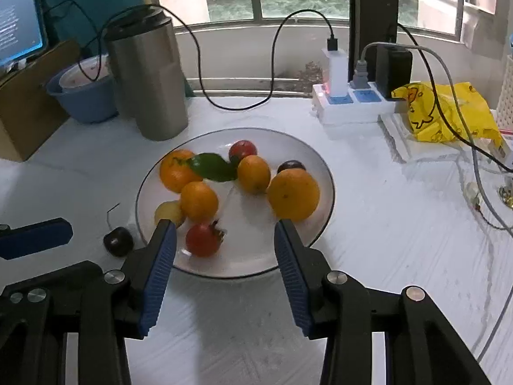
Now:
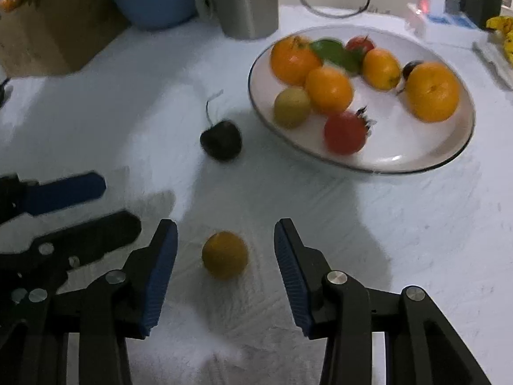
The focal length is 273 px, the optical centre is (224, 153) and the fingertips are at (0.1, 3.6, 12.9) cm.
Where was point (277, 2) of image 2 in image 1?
[184, 103]
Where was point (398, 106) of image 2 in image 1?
[267, 207]
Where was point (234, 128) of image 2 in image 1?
[127, 233]
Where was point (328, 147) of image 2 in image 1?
[190, 251]
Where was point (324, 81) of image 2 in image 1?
[193, 196]
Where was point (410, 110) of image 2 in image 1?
[274, 212]
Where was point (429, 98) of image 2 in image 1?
[285, 204]
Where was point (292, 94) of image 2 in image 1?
[167, 207]
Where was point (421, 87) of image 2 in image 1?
[276, 195]
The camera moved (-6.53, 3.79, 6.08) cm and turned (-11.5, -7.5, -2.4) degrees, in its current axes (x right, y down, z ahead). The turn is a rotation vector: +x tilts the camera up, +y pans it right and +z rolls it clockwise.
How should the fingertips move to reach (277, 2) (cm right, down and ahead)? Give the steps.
Same point in image 1: (184, 103)
Lens distortion: too large to triangulate
Depth by eye ≈ 27.8 cm
Right of the camera ≈ 6.1 cm
Down from the camera ≈ -17.6 cm
Offset = (right, down, depth) - fingertips = (6.1, -17.6, 27.8) - (0.1, 3.6, 12.9) = (6.0, -21.2, 14.9) cm
Between the fingers? no
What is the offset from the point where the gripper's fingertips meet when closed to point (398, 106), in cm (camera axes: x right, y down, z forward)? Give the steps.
Same point in image 1: (267, 207)
Lens distortion: too large to triangulate
Depth by eye ≈ 17.8 cm
Right of the camera ≈ 13.5 cm
Down from the camera ≈ -3.6 cm
Offset = (right, down, depth) - fingertips = (13.5, -3.6, 17.8) - (0.1, 3.6, 12.9) = (13.4, -7.2, 4.9) cm
Between the fingers? no
